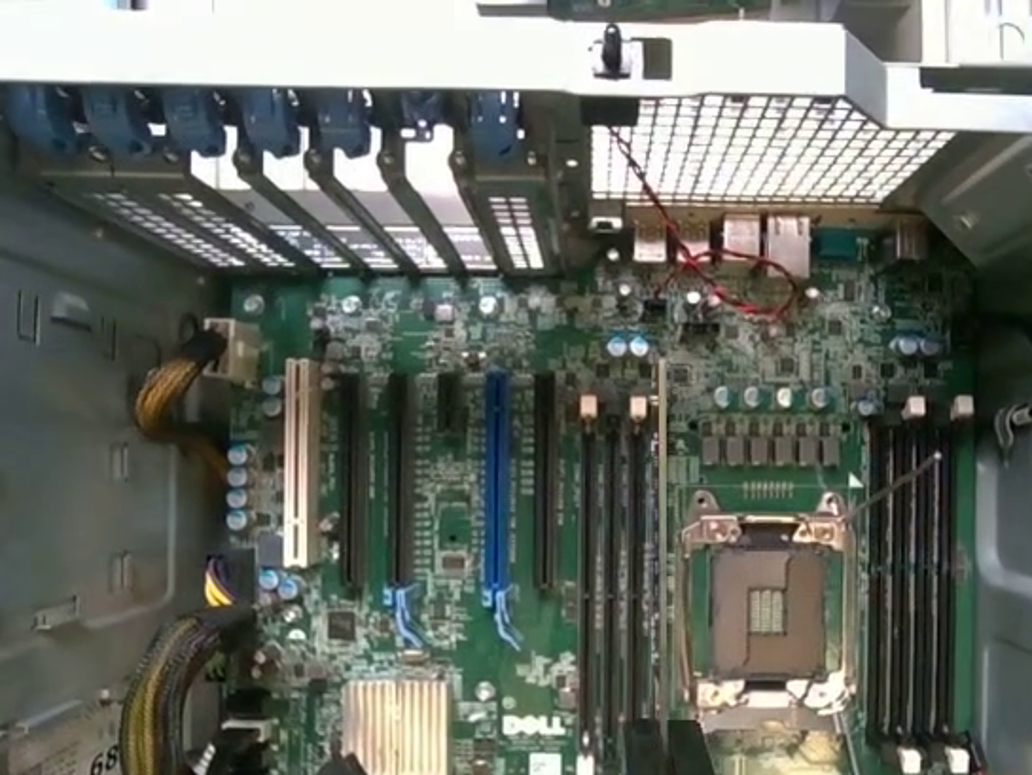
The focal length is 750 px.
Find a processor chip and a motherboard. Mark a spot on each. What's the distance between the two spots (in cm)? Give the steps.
Processor chip: pixel (767, 592), depth ~ 32.1 cm
Motherboard: pixel (540, 516), depth ~ 31.7 cm
Gap across the image ~ 10.3 cm
Depth gap = 32.1 - 31.7 = 0.4 cm
Distance = sqrt(gap across the image**2 + depth gap**2) = sqrt(10.3**2 + 0.4**2) = 10.3 cm
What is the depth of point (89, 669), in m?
0.243
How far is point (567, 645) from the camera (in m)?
0.321
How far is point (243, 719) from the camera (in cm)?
31.4
